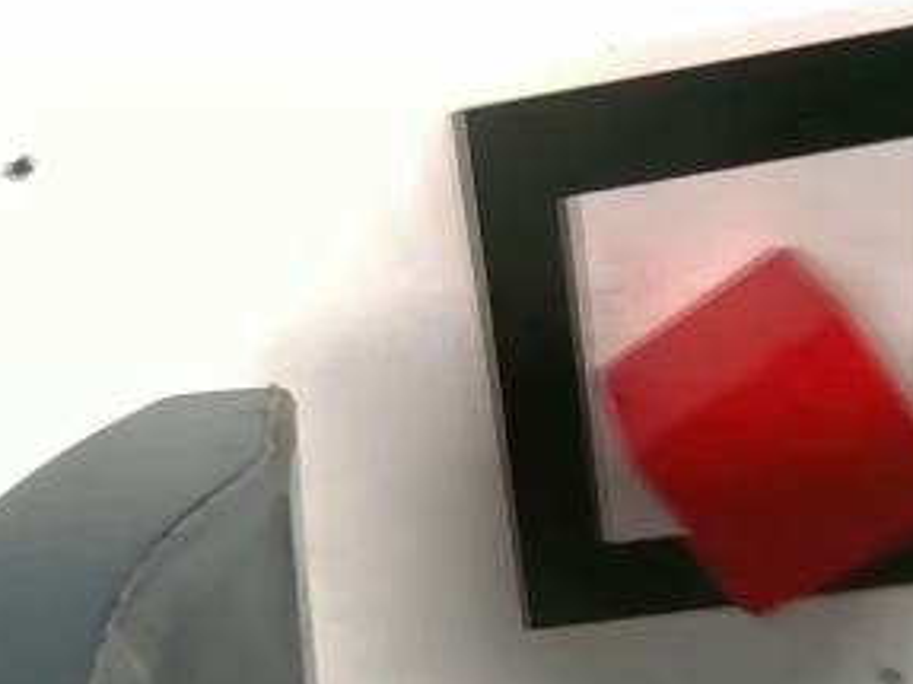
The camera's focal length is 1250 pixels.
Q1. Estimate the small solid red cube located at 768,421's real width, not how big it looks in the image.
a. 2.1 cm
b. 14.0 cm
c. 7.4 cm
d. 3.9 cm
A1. d

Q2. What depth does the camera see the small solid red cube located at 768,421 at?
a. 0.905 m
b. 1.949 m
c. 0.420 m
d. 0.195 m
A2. d

